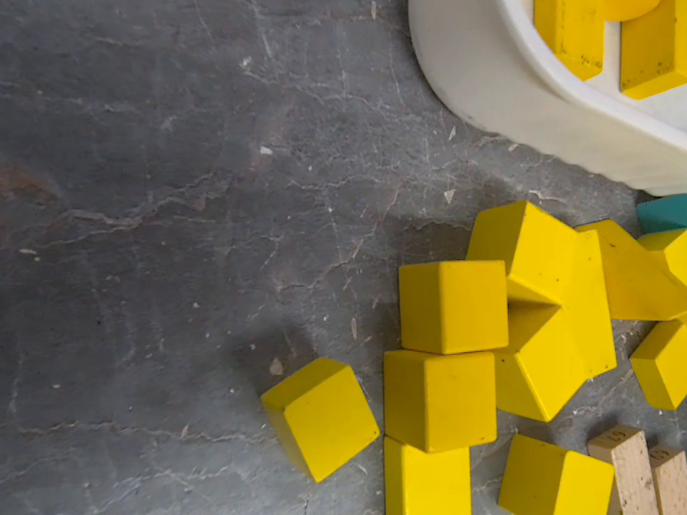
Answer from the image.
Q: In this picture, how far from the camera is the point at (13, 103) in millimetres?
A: Around 150 millimeters.
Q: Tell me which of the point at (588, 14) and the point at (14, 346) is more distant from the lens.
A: The point at (588, 14).
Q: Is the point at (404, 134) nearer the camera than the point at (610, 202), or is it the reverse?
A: The point at (404, 134).
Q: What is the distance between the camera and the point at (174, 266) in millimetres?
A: Around 164 millimeters.
